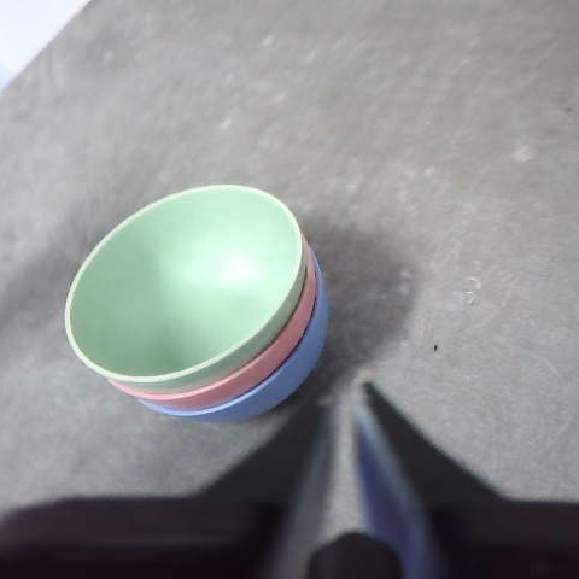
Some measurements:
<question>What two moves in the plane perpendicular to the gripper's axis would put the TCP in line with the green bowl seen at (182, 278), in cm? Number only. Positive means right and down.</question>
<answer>(-12.1, 6.7)</answer>
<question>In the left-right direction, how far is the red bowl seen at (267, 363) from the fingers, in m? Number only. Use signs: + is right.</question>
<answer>-0.045</answer>
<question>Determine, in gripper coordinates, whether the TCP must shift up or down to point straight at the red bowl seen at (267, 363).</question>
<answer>down</answer>
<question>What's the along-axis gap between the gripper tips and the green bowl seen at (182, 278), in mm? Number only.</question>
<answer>265</answer>
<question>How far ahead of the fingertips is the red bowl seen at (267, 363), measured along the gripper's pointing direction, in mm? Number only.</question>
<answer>158</answer>
